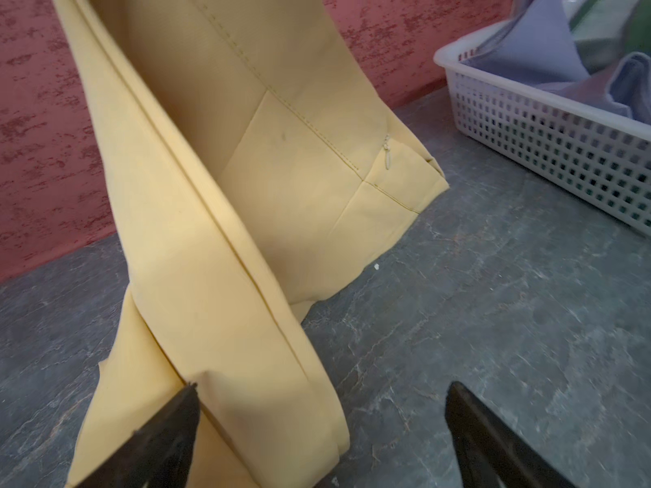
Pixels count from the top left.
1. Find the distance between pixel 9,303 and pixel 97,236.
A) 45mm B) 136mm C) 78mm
B
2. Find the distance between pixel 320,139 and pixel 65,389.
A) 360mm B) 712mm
A
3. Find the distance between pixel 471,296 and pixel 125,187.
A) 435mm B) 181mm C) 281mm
C
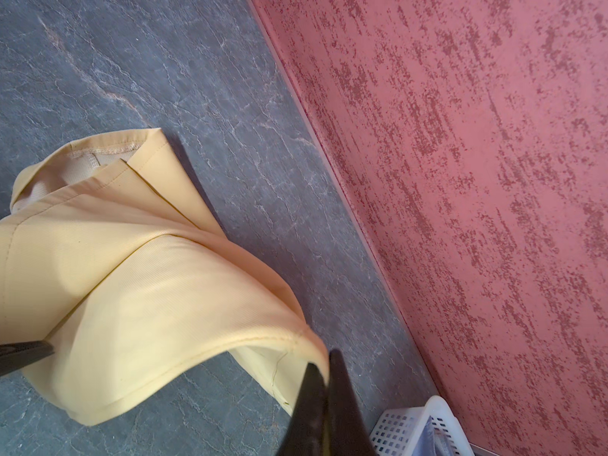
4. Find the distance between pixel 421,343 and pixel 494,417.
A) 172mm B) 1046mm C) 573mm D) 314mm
A
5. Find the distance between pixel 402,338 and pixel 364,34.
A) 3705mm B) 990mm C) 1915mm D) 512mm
D
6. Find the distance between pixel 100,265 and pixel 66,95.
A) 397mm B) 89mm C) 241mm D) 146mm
C
